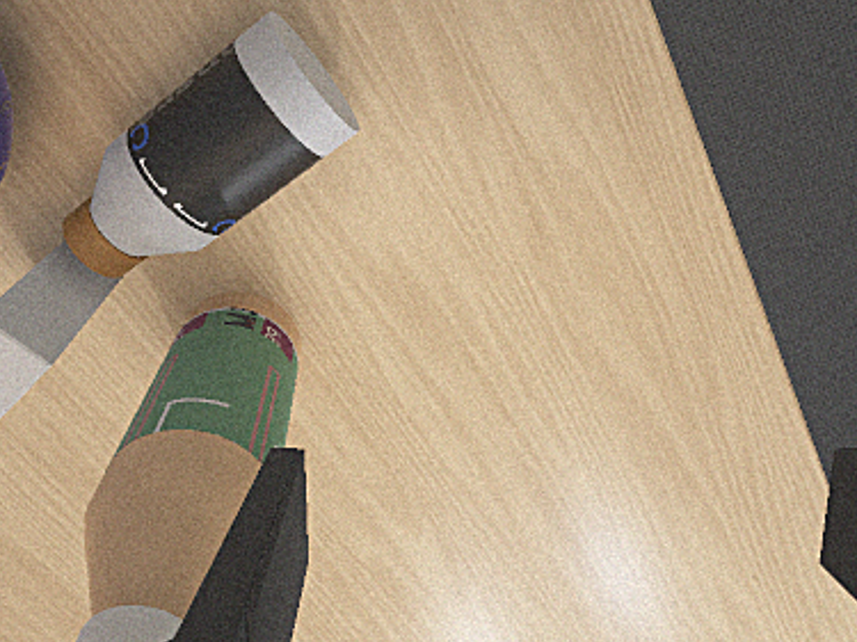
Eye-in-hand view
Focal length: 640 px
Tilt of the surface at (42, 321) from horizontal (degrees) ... 90°
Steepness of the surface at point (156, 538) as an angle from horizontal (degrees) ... 65°
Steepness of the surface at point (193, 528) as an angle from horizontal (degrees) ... 65°
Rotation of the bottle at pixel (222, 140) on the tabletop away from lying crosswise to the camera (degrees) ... 35°
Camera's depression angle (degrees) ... 60°
